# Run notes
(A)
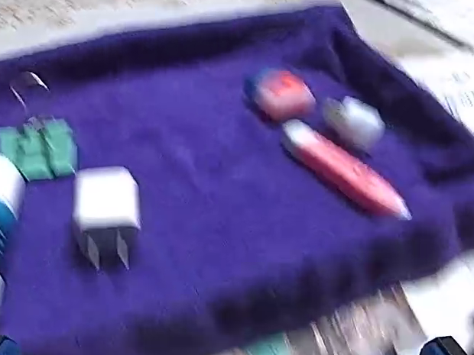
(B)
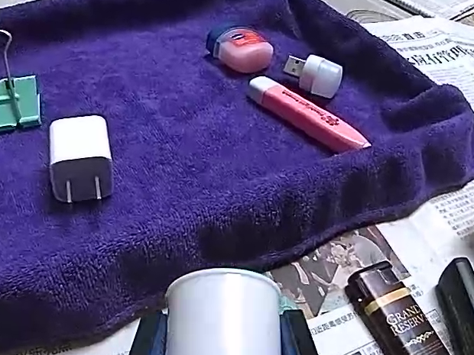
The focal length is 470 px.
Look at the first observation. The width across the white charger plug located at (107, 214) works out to 2.9 cm.
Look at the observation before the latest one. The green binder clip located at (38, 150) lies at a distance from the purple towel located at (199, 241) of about 10.2 cm.
